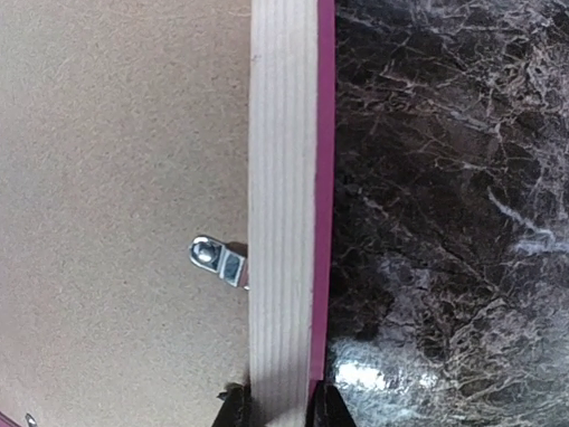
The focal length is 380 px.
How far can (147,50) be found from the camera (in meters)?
0.103

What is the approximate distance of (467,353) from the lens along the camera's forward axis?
0.107 meters

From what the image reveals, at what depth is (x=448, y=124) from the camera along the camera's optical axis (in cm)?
9.8

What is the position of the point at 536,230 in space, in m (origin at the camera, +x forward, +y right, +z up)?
(0.096, 0.074, -0.005)

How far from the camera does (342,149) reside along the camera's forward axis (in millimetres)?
107

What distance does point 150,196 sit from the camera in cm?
10.9

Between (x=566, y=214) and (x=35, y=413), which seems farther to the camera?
(x=35, y=413)

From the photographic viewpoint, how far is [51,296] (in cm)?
12.7

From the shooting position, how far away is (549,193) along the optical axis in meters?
0.093

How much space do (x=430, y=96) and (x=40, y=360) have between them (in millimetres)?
178

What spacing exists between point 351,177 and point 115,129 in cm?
7.3

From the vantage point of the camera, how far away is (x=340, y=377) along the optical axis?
119mm

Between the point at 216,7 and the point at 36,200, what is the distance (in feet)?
0.313

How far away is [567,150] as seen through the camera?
3.51 inches

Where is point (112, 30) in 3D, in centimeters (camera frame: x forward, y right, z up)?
(10.6, -5.6, 5.9)

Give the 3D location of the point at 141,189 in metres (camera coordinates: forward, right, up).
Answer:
(0.109, -0.043, 0.007)

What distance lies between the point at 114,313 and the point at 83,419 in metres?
0.061

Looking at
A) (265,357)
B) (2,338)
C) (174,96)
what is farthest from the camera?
(2,338)

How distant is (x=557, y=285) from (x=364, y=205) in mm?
67

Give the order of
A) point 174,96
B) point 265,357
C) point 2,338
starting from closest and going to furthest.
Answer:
point 265,357 < point 174,96 < point 2,338

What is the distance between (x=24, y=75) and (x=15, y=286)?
87 millimetres

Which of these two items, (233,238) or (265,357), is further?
(233,238)

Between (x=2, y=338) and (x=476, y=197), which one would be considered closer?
(x=476, y=197)
